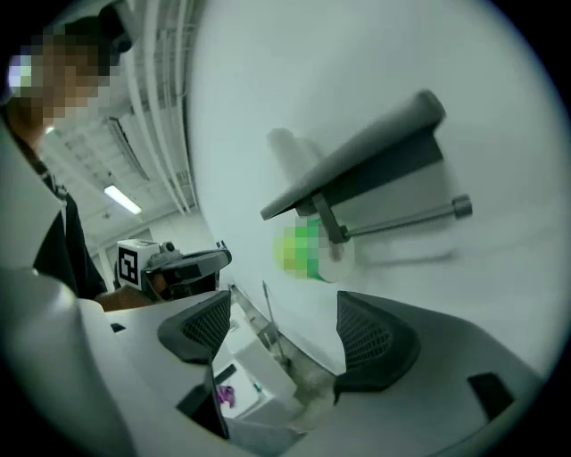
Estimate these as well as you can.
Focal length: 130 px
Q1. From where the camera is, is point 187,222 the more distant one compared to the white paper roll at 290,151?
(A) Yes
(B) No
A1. A

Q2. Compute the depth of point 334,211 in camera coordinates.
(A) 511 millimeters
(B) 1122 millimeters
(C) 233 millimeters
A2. C

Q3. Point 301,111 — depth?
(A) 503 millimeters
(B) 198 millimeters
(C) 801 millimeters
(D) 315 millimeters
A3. B

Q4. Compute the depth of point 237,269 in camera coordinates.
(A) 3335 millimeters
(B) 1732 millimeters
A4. B

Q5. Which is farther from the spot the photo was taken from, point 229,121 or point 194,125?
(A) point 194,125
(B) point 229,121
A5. A

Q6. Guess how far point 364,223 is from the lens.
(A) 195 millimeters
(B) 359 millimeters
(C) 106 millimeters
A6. A

